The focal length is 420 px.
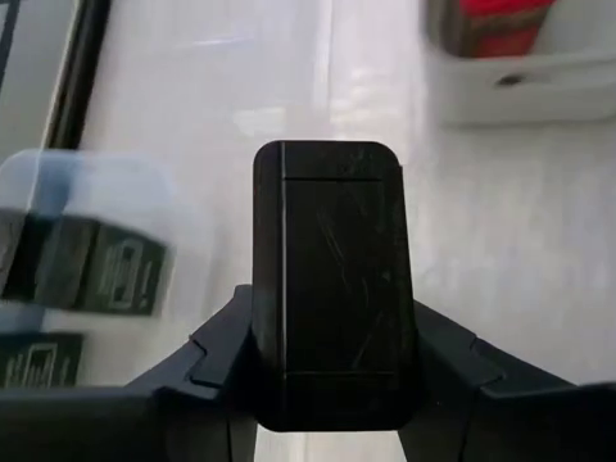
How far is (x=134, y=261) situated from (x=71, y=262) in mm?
48

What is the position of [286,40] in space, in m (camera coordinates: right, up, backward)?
(-0.018, 0.153, -0.335)

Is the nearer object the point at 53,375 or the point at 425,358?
the point at 425,358

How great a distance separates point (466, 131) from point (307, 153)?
0.759 ft

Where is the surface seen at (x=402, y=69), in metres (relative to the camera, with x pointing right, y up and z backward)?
(0.067, 0.116, -0.306)

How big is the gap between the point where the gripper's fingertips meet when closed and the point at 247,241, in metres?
0.200

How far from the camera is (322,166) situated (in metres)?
0.086

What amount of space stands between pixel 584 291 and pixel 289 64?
254 millimetres

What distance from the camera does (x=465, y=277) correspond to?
265 millimetres

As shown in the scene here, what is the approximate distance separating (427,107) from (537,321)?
0.154 m

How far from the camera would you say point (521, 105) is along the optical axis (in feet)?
0.841

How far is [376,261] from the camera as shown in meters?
0.080

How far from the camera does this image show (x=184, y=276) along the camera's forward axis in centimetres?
30.8

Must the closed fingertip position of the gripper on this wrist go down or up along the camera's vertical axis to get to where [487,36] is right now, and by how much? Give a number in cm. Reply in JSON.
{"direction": "up", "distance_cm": 12.5}

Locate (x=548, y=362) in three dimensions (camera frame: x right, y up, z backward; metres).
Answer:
(0.136, -0.075, -0.244)

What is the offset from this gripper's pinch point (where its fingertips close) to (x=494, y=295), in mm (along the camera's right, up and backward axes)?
(110, -19, -149)

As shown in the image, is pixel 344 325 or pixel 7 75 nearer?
pixel 344 325

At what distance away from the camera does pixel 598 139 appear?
0.266 metres

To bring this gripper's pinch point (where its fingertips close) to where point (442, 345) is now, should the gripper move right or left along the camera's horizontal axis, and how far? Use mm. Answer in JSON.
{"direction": "right", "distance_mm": 21}

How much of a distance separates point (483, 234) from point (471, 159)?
0.050 m

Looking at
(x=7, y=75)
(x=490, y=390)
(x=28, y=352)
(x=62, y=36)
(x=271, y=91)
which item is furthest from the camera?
(x=7, y=75)

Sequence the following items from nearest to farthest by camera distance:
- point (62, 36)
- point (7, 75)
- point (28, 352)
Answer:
point (28, 352) < point (62, 36) < point (7, 75)

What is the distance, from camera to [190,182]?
0.326 m

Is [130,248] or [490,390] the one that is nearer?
[490,390]

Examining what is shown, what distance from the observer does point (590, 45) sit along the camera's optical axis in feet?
0.912

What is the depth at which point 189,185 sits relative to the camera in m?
0.325
